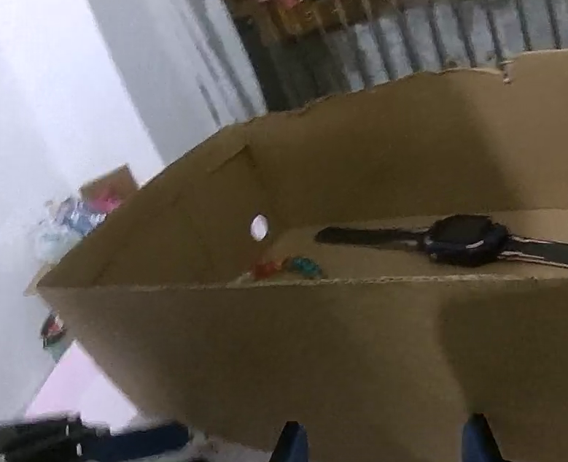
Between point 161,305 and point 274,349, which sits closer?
point 274,349

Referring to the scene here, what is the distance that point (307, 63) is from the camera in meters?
2.522

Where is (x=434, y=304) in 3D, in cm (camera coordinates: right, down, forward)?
(3.2, 1.6, 9.2)

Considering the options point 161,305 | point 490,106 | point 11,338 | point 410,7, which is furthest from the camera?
point 410,7

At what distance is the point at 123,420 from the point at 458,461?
24.8cm

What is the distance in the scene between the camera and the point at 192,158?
0.346 meters

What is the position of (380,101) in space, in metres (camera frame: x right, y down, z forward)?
(0.064, -0.094, 0.305)

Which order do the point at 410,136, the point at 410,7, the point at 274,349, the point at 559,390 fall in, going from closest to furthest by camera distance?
the point at 559,390, the point at 274,349, the point at 410,136, the point at 410,7

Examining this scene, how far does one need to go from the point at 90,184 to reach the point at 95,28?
0.613 metres

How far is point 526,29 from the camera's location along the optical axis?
70.78 inches

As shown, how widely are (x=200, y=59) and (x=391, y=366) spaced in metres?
1.460

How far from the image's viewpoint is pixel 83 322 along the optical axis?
21.9cm

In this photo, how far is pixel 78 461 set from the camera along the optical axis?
0.201 metres

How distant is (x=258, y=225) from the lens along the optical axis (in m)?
0.403

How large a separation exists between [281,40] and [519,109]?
2.469 metres

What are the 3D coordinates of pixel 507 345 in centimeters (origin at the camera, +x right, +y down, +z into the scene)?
(4.8, 2.4, 8.7)

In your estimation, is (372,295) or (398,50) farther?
(398,50)

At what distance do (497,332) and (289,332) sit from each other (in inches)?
2.37

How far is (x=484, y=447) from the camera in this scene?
0.087 metres

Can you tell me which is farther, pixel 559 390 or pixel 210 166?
pixel 210 166

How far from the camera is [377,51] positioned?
229.7 cm

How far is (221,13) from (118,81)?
39.9 centimetres

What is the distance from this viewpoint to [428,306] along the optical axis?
93 mm
